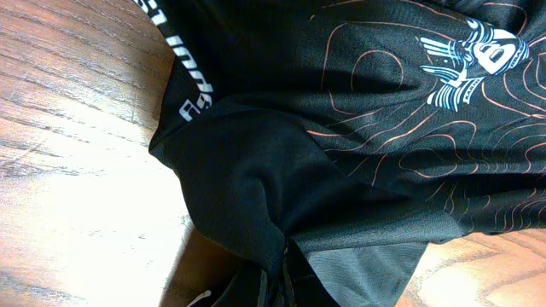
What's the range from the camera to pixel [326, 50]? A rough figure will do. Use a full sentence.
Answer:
In camera coordinates, pixel [326, 50] has a depth of 123mm.
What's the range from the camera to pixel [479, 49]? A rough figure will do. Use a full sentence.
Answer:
In camera coordinates, pixel [479, 49] has a depth of 145mm.
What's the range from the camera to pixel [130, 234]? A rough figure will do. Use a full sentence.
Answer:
In camera coordinates, pixel [130, 234] has a depth of 131mm.
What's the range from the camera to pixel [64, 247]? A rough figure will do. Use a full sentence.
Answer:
In camera coordinates, pixel [64, 247] has a depth of 123mm.
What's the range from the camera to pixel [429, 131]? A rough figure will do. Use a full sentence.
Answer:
In camera coordinates, pixel [429, 131] has a depth of 161mm.
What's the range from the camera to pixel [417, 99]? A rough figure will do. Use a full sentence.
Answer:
In camera coordinates, pixel [417, 99] has a depth of 147mm.
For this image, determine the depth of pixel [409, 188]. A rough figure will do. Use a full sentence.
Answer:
Measured from the camera, pixel [409, 188] is 161mm away.
